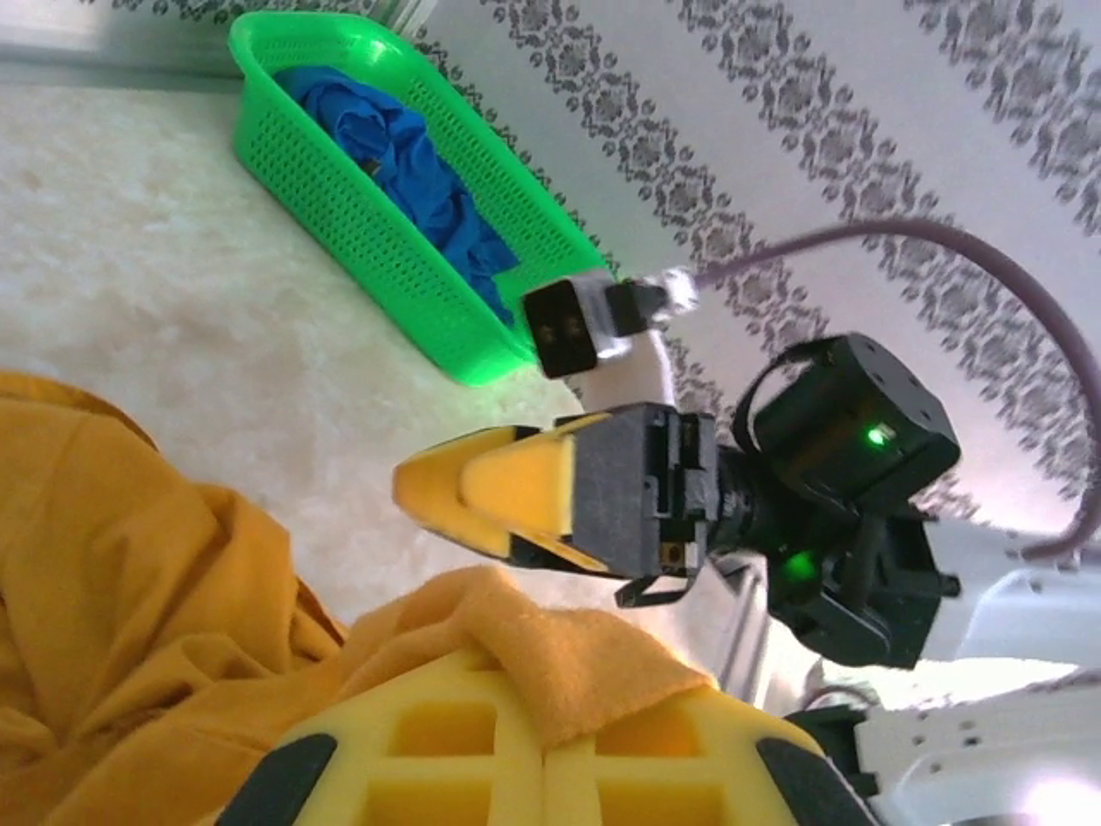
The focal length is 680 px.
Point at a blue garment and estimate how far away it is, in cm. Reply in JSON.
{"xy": [384, 136], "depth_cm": 57.7}
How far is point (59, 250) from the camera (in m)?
0.418
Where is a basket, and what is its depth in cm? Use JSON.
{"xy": [281, 145], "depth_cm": 53.1}
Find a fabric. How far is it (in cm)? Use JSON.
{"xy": [166, 644], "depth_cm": 29.7}
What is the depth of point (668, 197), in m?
0.691
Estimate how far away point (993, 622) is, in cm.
31.3
